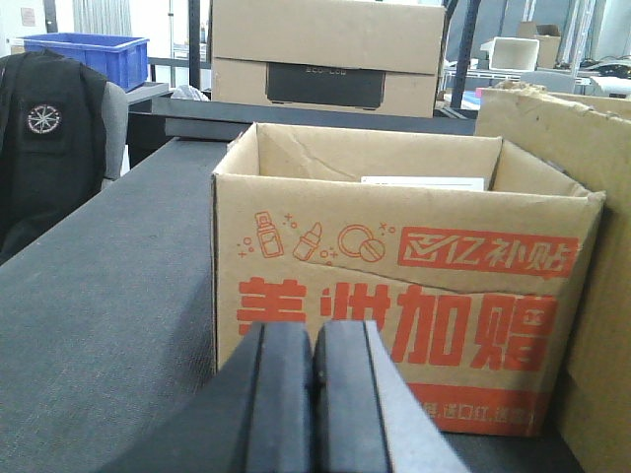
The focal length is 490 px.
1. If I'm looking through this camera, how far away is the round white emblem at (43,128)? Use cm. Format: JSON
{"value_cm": 104.2}
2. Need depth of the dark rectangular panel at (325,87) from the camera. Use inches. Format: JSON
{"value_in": 38.1}
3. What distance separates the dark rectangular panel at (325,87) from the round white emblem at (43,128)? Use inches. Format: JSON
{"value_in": 23.8}
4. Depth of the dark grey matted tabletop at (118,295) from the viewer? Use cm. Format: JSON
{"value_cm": 43.0}
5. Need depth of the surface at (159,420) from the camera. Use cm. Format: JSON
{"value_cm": 30.4}
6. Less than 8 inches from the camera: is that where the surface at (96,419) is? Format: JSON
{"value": false}
